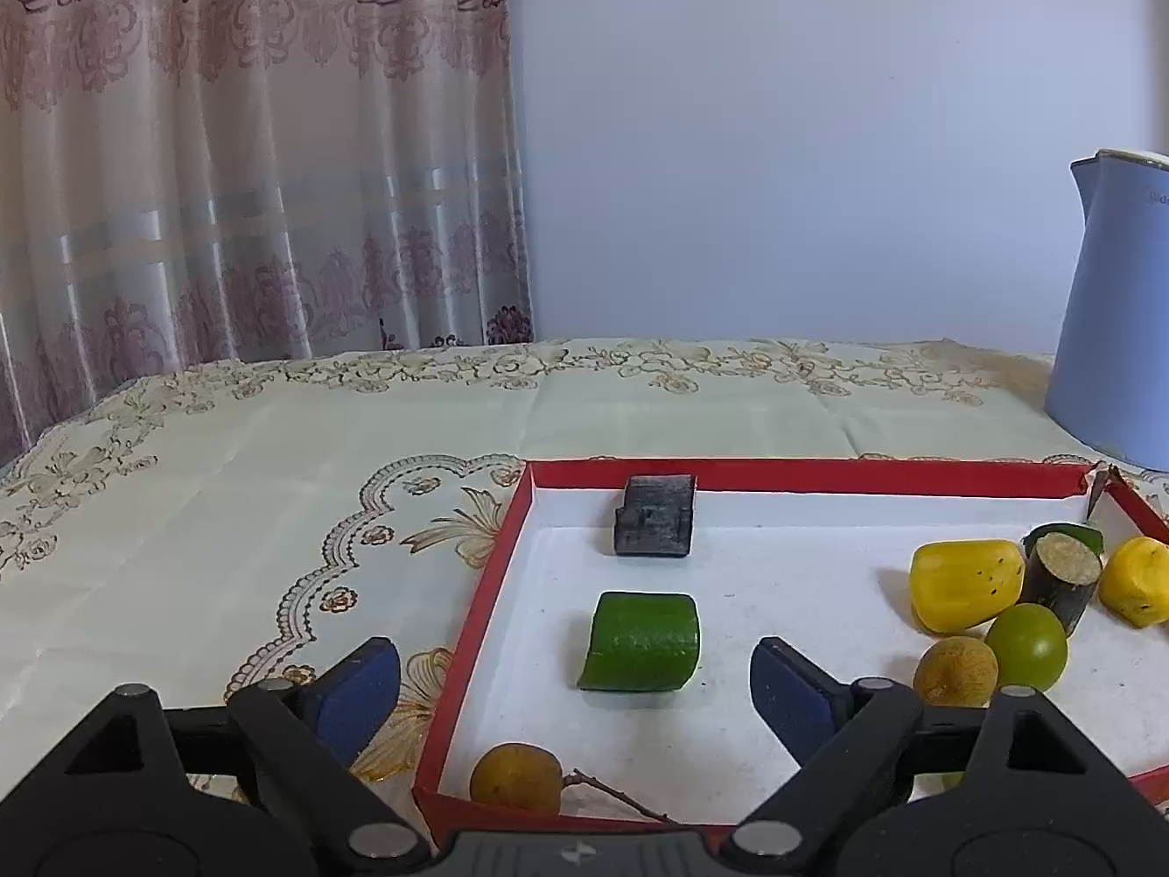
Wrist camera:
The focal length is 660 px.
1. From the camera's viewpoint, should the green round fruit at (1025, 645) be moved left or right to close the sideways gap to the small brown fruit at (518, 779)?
left
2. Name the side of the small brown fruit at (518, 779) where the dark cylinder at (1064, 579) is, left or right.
right
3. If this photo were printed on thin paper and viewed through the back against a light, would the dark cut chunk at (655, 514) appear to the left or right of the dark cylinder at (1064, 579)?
right
